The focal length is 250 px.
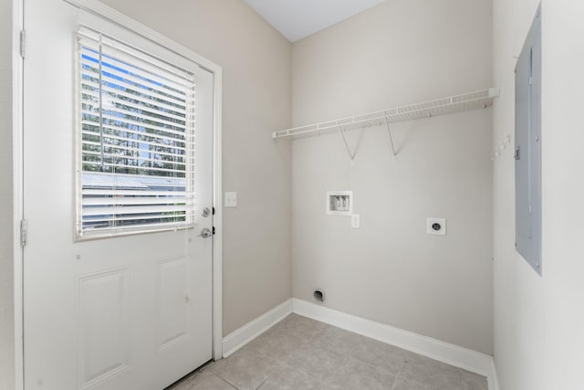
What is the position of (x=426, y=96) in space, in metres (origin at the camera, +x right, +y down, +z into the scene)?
(1.03, -0.76, 1.89)

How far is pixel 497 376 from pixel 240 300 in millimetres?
1753

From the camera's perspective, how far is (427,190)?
1.88 metres

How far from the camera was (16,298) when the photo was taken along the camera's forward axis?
1.02 metres

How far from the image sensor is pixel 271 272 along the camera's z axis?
2.37 m

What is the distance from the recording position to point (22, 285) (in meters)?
1.05

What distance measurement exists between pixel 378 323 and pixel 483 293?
825mm

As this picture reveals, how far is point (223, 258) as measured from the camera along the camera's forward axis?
75.1 inches

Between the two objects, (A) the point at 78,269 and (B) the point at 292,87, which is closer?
(A) the point at 78,269

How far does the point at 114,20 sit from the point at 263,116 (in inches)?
47.1

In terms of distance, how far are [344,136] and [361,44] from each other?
813 millimetres

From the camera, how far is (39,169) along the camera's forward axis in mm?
1097

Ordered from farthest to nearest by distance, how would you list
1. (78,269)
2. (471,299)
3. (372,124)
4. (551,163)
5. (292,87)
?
(292,87)
(372,124)
(471,299)
(78,269)
(551,163)

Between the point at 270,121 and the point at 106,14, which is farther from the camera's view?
the point at 270,121

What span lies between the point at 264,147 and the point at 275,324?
1682 mm

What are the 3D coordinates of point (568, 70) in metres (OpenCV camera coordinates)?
(0.60, -0.27, 0.54)

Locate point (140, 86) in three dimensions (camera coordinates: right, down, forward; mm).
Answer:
(-885, -633, 1436)

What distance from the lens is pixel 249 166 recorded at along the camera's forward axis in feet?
7.02

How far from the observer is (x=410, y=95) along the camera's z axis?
6.42 feet

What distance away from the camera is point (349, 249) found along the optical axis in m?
2.27

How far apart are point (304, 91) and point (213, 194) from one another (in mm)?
1457

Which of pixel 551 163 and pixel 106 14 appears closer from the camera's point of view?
pixel 551 163

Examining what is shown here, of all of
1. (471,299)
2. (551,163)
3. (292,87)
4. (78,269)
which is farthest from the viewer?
(292,87)
